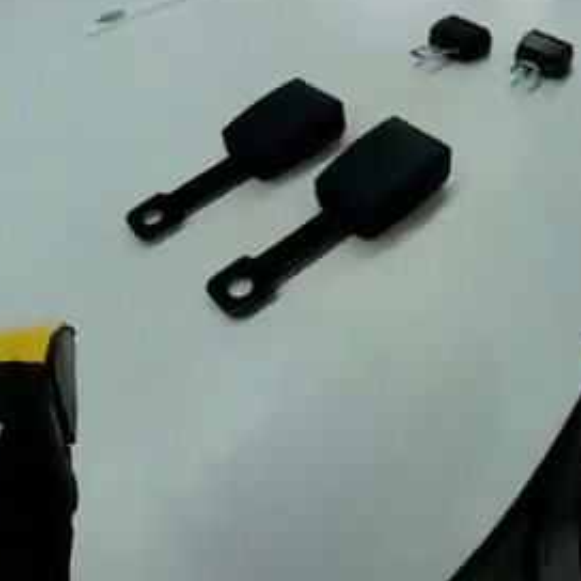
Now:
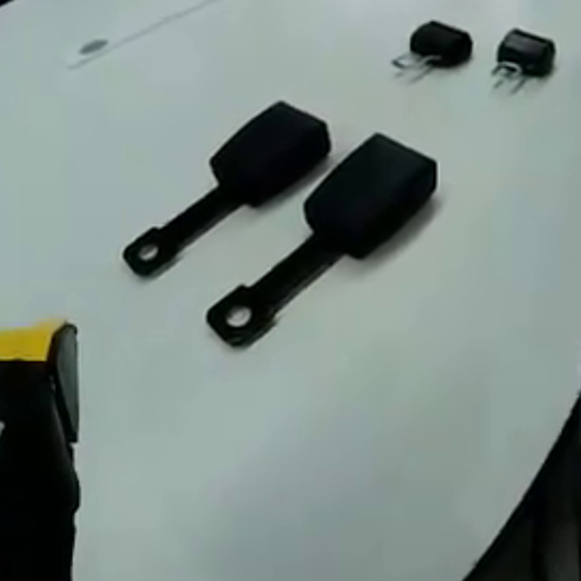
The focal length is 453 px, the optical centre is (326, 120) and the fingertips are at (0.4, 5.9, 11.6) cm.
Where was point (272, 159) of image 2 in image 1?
[285, 134]
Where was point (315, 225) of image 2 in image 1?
[324, 202]
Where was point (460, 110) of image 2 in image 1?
[477, 103]
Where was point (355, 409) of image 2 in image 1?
[355, 390]
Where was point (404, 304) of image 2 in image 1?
[411, 288]
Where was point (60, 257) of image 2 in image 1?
[64, 224]
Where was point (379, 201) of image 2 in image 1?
[390, 184]
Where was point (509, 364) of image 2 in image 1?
[513, 358]
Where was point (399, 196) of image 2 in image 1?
[411, 179]
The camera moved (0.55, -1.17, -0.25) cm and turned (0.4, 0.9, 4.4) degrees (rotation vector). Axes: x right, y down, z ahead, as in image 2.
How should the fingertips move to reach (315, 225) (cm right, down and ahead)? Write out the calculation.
Same point in image 1: (324, 202)
Lens distortion: small
Corrected for the turn = (324, 202) rotated by (-0.4, -0.9, -4.4) degrees = (323, 205)
Shift in y = 205 - 225 = -20 px
Pixels from centre = 205 - 120 = 85 px
Depth = (focal length * move down - pixels from centre * move ahead) / shift = (453 * (-1.17) - 85 * (-0.25)) / (-20) = (-530.01 - (-21.25)) / (-20) = -508.76 / (-20) = 25.4 cm
Right of the camera = (x - centre x) * depth / focal length = (315 - 326) * 25.4 / 453 = -0.6 cm
Down from the camera = (y - centre y) * depth / focal length = (225 - 120) * 25.4 / 453 = 5.9 cm
Offset = (right, down, depth) - fingertips = (-0.6, 5.9, 25.4) - (0.4, 5.9, 11.6) = (-1.0, 0.0, 13.8) cm
Is that point where the fingertips would close? no
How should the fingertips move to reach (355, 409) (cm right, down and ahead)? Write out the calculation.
Same point in image 1: (355, 390)
Lens distortion: too large to triangulate
Depth ~ 17.0 cm
Right of the camera ~ 1.3 cm
Down from the camera ~ 12.7 cm
Offset = (right, down, depth) - fingertips = (1.3, 12.7, 17.0) - (0.4, 5.9, 11.6) = (0.9, 6.8, 5.4) cm
Is that point where the fingertips would close? no
